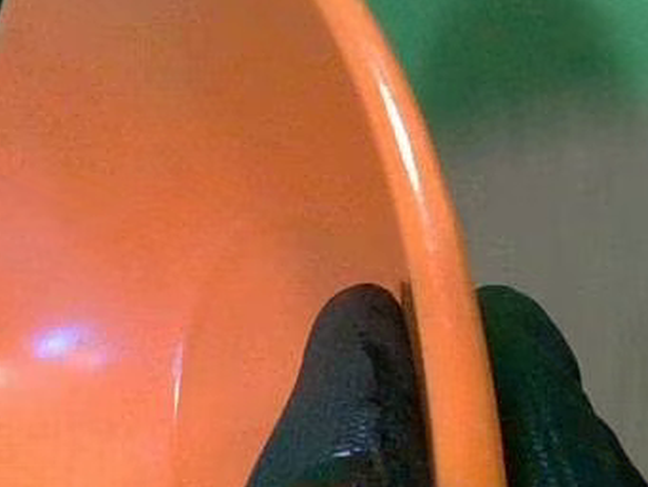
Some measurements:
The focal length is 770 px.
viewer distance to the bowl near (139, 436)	0.19 m.
